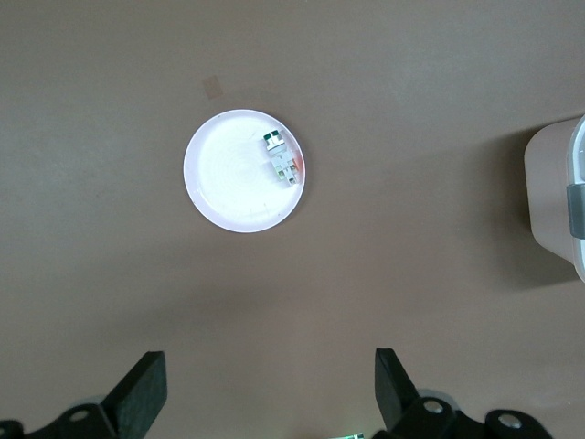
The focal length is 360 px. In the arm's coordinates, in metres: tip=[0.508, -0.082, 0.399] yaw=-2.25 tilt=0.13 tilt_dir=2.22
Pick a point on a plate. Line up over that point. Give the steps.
Plate: pixel (234, 185)
Where the gripper would land: (296, 207)
Gap right in the picture ≈ -0.096 m
Gap up in the picture ≈ 0.038 m
Picture right, in the arm's axes = (cos(yaw), sin(yaw)) = (cos(-2.25), sin(-2.25)) = (-0.628, -0.778)
Picture up, in the arm's axes = (-sin(yaw), cos(yaw)) = (0.778, -0.628)
Move = gap right × picture right + gap up × picture up = -0.096 × (-0.628, -0.778) + 0.038 × (0.778, -0.628) = (0.090, 0.051) m
New position = tip + move = (0.508, -0.082) + (0.090, 0.051) = (0.598, -0.031) m
Length of the move = √(0.090² + 0.051²) = 0.103 m
Lined up already (within 0.02 m)? 0.103 ≥ 0.02, so no
